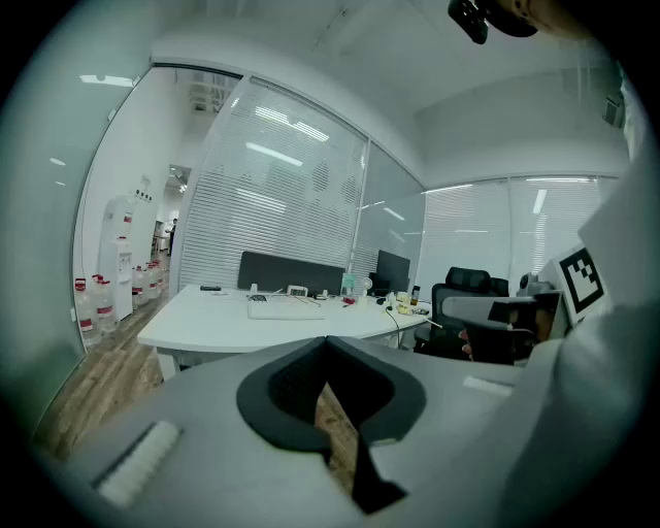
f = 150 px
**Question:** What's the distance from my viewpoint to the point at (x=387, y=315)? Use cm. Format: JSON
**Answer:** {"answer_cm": 98}

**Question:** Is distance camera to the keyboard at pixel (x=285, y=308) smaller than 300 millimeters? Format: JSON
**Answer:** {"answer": false}

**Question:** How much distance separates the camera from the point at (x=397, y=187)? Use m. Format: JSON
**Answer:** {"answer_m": 1.69}

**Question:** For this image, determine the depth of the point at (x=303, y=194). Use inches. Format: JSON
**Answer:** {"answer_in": 43}

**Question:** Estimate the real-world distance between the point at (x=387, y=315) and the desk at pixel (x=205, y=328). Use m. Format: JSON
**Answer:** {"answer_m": 0.99}

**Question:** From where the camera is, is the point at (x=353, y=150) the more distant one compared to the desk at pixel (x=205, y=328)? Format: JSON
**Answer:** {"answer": true}

